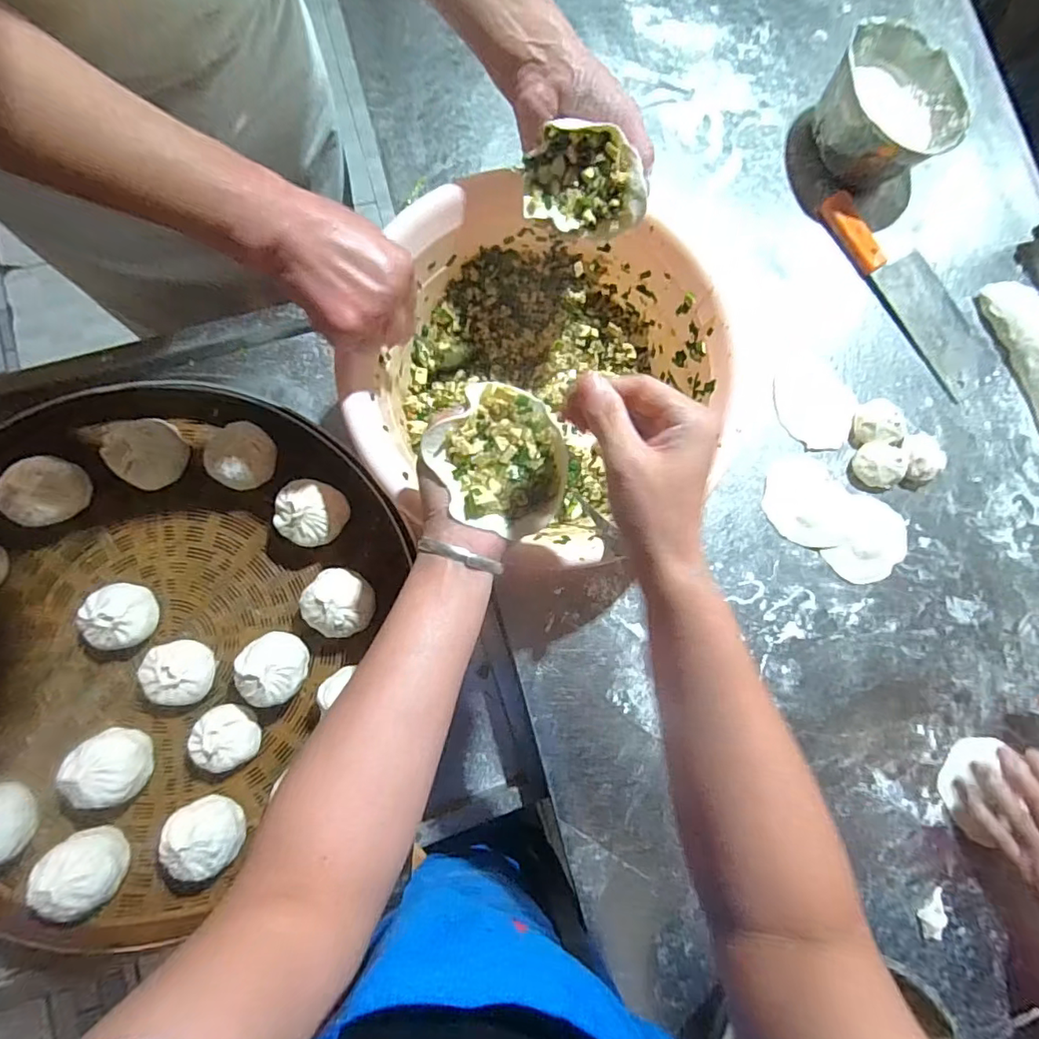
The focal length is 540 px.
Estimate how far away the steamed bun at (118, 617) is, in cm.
51.2
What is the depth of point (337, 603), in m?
0.496
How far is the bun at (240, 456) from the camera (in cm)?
53.0
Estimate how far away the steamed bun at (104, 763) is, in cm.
48.8
